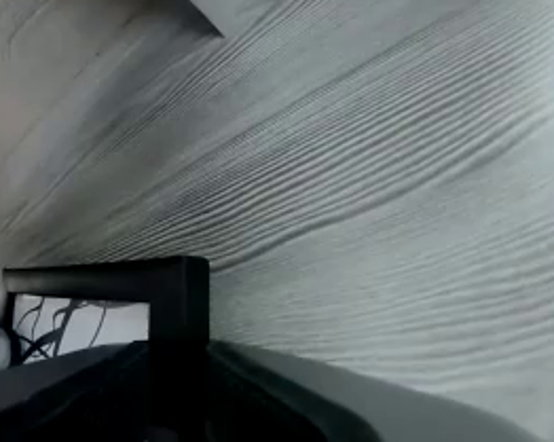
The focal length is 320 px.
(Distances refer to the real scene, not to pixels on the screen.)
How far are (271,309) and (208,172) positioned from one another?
64mm

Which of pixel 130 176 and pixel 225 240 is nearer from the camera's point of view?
pixel 225 240

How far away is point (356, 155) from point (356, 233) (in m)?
0.026

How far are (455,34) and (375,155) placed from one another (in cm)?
5.2

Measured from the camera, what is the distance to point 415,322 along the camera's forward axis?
0.088 metres

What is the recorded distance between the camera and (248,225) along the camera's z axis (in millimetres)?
119

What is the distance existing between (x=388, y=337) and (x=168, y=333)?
6.8 cm

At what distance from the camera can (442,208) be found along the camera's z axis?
0.092 metres

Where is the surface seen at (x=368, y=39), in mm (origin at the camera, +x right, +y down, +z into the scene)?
(38, -68, 115)

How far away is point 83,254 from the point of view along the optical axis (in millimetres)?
162

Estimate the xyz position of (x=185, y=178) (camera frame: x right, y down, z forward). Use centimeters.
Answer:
(-4.1, -1.9, 14.1)

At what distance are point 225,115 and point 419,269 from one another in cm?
10.0

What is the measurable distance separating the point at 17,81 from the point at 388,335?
0.355 m

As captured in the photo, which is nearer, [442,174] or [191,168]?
[442,174]

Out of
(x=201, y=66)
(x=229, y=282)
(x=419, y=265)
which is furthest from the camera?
(x=201, y=66)

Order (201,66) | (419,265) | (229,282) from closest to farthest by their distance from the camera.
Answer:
(419,265)
(229,282)
(201,66)

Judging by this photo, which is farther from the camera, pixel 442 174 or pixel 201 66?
pixel 201 66

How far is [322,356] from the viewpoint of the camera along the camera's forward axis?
0.316 feet

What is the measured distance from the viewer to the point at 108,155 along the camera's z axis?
17.7 cm

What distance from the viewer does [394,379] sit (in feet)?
0.284

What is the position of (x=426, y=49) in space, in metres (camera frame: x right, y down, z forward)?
(0.055, -0.057, 0.104)

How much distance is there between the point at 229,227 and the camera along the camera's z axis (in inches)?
4.84

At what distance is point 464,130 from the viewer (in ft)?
0.308
